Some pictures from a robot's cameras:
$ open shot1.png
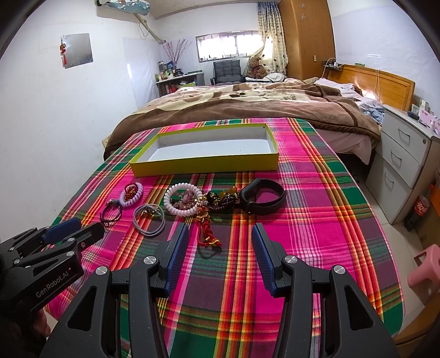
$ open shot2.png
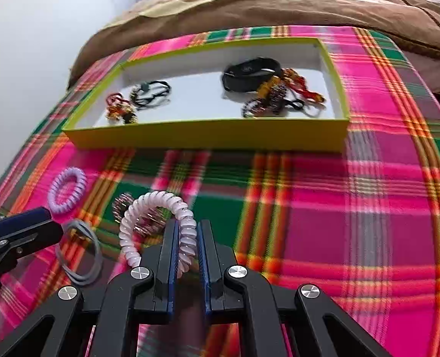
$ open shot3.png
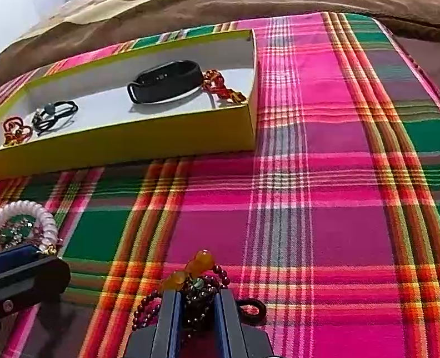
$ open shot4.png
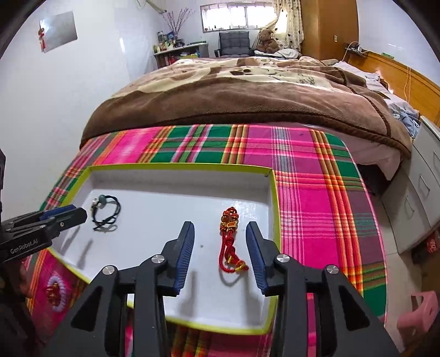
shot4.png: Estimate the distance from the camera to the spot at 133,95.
Roughly 0.66 meters
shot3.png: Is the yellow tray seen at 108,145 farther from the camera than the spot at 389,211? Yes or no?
Yes
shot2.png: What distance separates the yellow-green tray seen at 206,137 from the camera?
Roughly 0.18 meters
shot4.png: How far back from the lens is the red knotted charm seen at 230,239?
Roughly 0.15 meters
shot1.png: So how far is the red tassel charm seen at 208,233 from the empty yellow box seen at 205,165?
Roughly 0.13 meters
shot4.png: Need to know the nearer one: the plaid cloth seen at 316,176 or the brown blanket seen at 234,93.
The plaid cloth
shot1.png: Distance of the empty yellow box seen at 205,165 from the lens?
Roughly 0.29 meters
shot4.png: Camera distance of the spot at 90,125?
Roughly 0.64 meters
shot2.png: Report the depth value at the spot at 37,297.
Roughly 0.14 meters
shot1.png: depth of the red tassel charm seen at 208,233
Roughly 0.19 meters
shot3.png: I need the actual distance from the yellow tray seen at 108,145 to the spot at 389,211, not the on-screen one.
Roughly 0.18 meters
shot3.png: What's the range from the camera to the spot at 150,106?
Roughly 0.29 meters
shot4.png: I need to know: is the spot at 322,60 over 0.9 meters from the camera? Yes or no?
Yes
